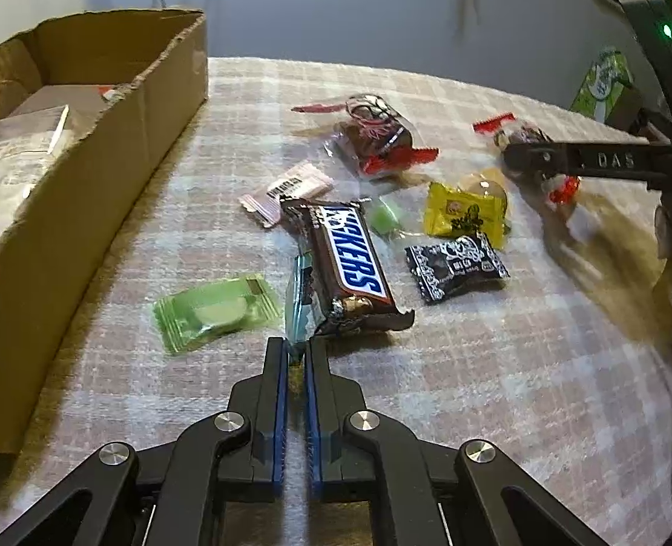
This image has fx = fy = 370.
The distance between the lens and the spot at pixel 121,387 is 11.4 cm.
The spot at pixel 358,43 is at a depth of 64.8 cm.
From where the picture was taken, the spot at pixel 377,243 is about 17.8 cm away.
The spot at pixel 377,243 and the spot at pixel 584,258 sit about 14.7 cm from each other.
